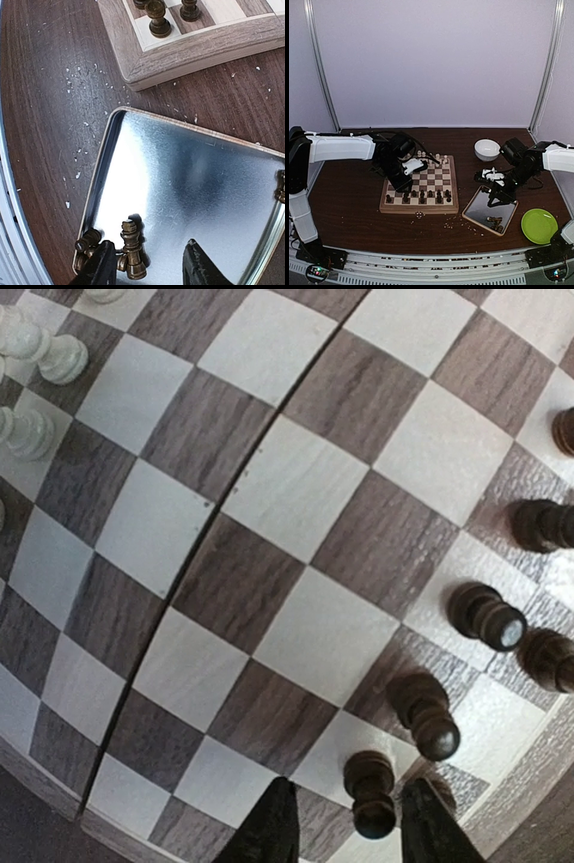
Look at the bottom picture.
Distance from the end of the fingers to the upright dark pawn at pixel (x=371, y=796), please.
0.8 cm
